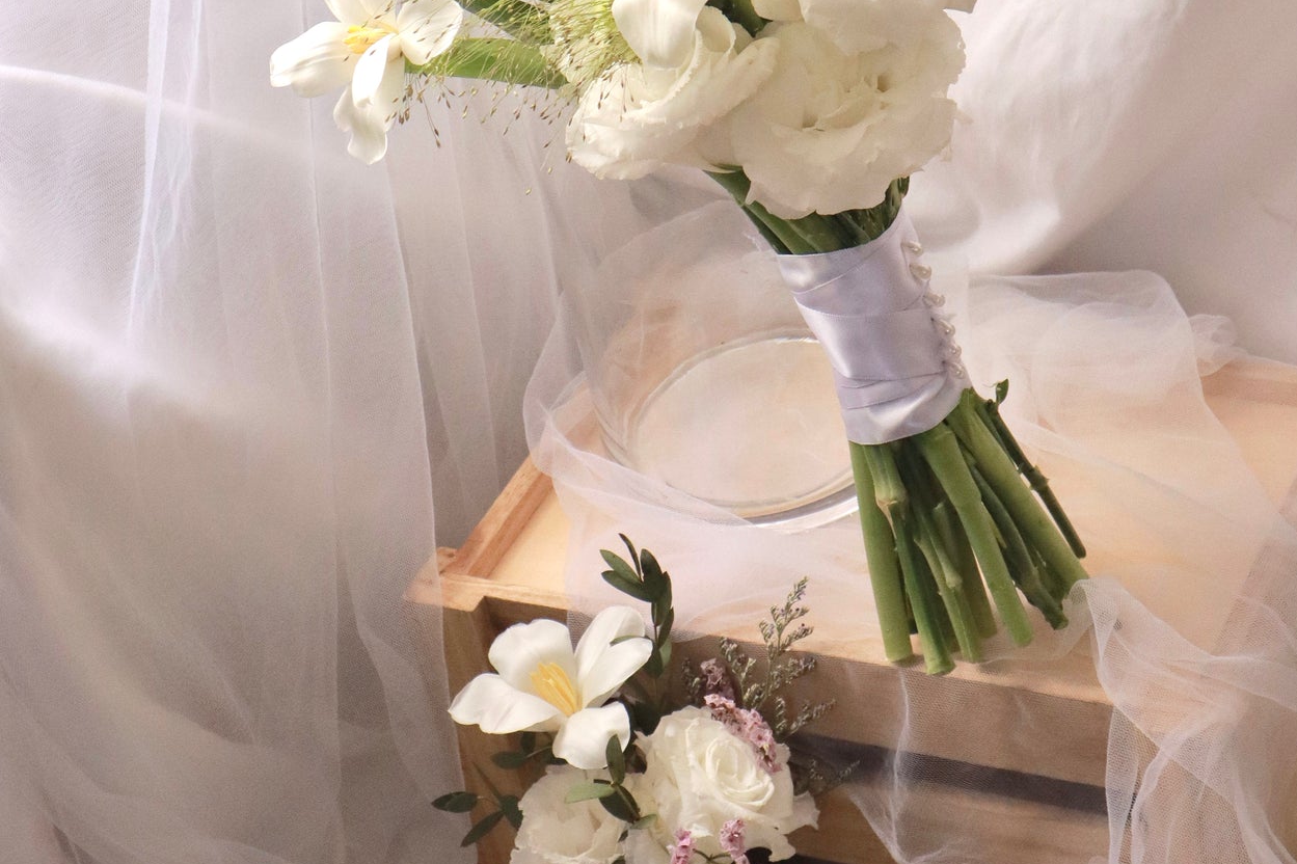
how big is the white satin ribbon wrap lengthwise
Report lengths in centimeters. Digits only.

6.6

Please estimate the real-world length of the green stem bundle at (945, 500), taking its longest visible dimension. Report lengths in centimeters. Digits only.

18.6

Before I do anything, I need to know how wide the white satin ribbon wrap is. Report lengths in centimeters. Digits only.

4.0

